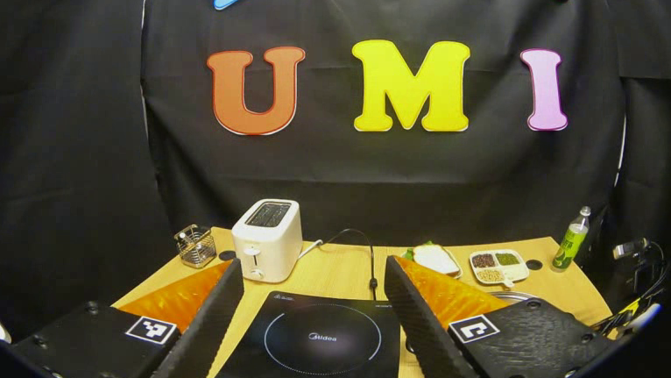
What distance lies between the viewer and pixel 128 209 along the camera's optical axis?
0.723 m

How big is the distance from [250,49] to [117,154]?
55.0 cm

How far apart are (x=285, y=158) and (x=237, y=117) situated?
197mm

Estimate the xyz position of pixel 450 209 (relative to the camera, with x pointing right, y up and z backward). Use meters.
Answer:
(0.345, -0.079, -0.795)

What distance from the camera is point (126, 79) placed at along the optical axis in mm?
618

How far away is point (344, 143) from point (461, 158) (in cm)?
34.0

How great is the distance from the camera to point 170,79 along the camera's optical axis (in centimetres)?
72.4

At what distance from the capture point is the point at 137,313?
8.1 cm

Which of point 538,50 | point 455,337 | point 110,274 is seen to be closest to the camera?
point 455,337

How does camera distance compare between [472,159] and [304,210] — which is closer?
[472,159]

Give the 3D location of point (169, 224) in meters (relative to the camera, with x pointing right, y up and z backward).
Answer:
(-0.598, -0.169, -0.892)

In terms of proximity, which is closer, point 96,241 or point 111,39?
point 111,39

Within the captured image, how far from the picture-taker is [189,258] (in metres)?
0.608

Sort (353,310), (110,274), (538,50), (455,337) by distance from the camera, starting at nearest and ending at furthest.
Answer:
(455,337)
(353,310)
(538,50)
(110,274)

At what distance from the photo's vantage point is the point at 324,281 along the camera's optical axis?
0.631 metres

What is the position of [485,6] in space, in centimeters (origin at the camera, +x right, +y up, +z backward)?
(46.0, 57.4, -56.4)

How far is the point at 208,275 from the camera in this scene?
0.128 metres

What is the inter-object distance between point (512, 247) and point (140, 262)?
1.174 metres

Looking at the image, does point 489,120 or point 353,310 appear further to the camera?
point 489,120

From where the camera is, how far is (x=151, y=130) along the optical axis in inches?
29.95

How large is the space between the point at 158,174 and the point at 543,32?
54.13 inches

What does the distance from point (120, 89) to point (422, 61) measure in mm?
903

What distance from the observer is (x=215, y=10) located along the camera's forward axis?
63.5cm
